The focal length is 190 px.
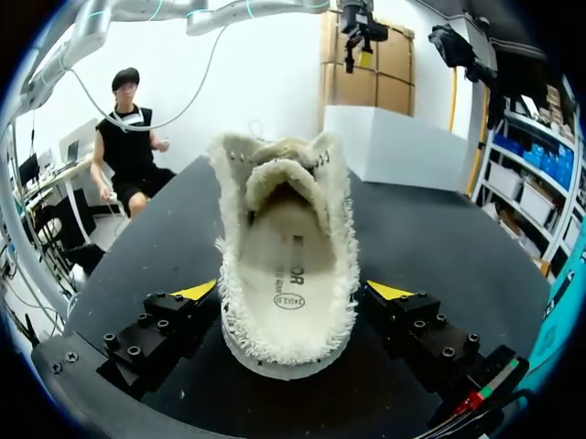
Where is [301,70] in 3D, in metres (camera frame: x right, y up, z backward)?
(0.059, 1.092, -1.144)

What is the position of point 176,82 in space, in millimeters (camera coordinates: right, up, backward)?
(-948, 1090, -1067)

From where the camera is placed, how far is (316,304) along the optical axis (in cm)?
8.9

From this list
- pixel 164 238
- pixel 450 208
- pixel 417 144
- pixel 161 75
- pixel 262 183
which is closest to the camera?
pixel 262 183

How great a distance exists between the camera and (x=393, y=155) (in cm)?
31.9

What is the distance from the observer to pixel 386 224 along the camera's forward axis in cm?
22.3

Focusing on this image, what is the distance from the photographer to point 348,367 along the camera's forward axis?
0.282 feet

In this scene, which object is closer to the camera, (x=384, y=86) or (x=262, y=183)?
(x=262, y=183)

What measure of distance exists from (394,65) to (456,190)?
139.5cm

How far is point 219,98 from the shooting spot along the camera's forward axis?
3.938 feet

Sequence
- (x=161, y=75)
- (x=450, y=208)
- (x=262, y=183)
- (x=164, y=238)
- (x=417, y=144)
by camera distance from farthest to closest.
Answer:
1. (x=161, y=75)
2. (x=417, y=144)
3. (x=450, y=208)
4. (x=164, y=238)
5. (x=262, y=183)

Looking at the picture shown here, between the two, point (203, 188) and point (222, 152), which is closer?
point (222, 152)

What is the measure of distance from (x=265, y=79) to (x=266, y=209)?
1453 millimetres

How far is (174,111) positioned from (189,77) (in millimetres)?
309

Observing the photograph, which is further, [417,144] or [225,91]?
[225,91]

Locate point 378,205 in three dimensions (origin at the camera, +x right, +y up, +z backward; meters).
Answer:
(0.125, 0.018, -0.267)

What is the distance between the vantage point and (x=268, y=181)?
0.419 feet

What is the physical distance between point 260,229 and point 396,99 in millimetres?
1671

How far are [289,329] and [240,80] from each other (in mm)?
1561

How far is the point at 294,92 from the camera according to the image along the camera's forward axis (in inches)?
48.52

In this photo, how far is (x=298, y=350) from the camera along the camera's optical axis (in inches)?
2.56

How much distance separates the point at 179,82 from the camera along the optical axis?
1073 mm

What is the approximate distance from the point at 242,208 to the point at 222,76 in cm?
153.2
